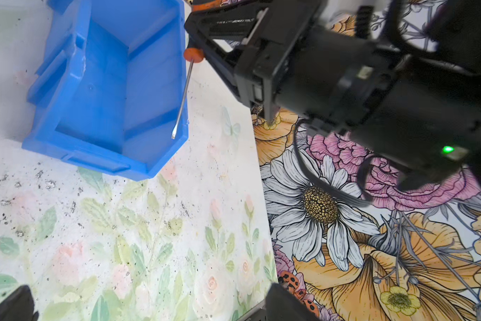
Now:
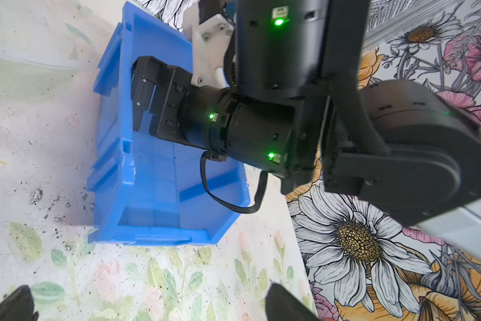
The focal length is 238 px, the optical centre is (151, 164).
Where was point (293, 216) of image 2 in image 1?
[264, 179]
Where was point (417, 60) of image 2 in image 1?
[405, 23]
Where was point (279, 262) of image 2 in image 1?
[247, 225]
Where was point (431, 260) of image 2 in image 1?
[381, 223]
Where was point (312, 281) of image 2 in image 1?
[274, 239]
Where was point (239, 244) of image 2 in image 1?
[210, 212]
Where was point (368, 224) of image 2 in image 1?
[331, 189]
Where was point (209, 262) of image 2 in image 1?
[179, 233]
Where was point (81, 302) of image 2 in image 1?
[38, 290]
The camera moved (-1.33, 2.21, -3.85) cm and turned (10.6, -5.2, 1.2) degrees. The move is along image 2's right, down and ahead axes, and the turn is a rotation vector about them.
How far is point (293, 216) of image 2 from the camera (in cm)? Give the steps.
Match in image 1: (264, 179)
Lens distortion: small
With the camera's turn undone = (264, 179) rotated by (-10.6, 5.2, -1.2) degrees = (296, 223)
Disparity in y = 223 − 216 = 7 px, too small to triangulate
Depth by eye ≈ 79.0 cm
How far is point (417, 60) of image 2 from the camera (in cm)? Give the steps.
Match in image 1: (405, 23)
Lens distortion: small, but non-square pixels can throw off triangulation
Depth by eye ≈ 62.2 cm
